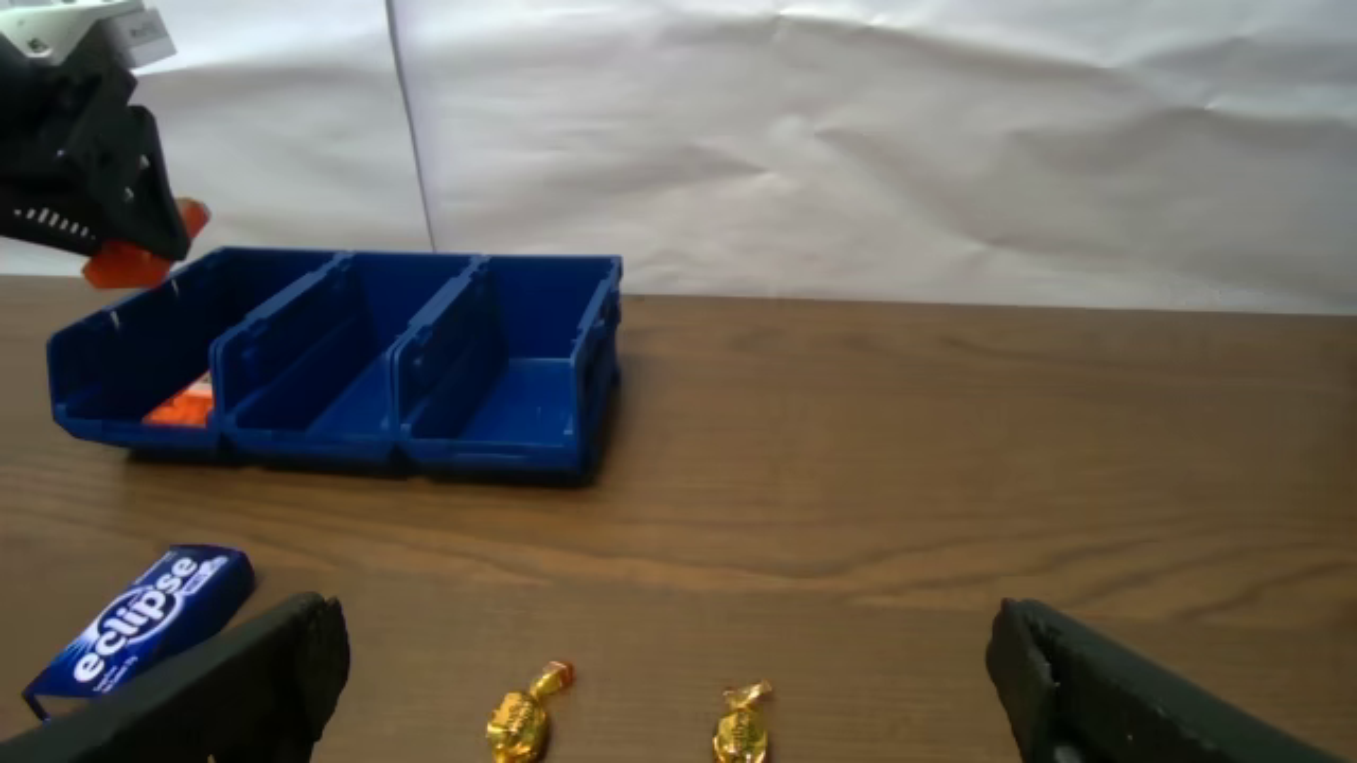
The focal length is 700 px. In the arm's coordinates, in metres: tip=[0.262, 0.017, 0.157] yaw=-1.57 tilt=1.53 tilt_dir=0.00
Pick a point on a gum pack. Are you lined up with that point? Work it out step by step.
Gum pack: at (136, 615)
Going straight down, the gripper lands: below the image
Error right in the image ≈ -0.219 m
Error up in the image ≈ 0.115 m
Image right, in the arm's axes = (cos(yaw), sin(yaw)) = (cos(-1.57), sin(-1.57)) = (0.001, -1.000)
Image up, in the arm's axes = (-sin(yaw), cos(yaw)) = (1.000, 0.001)
Move = error right × image right + error up × image up = -0.219 × (0.001, -1.000) + 0.115 × (1.000, 0.001) = (0.115, 0.219) m
Target = tip + move = (0.262, 0.017) + (0.115, 0.219) = (0.377, 0.236) m
Length of the move = √(0.115² + 0.219²) = 0.247 m
Lined up (within 0.02 m)? 0.247 ≥ 0.02, so no
